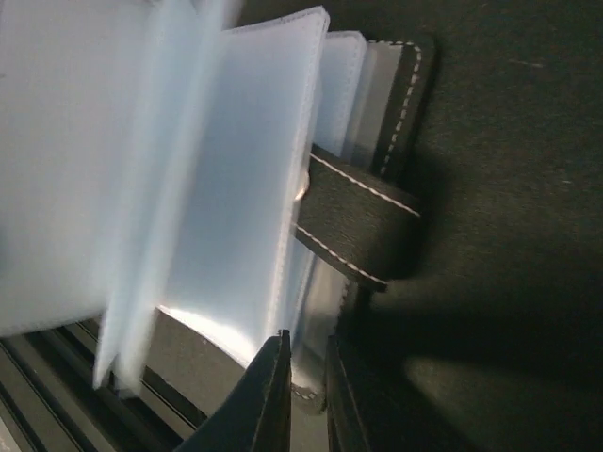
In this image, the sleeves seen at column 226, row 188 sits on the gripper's left.
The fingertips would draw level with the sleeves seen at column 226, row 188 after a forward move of 1.4 inches.
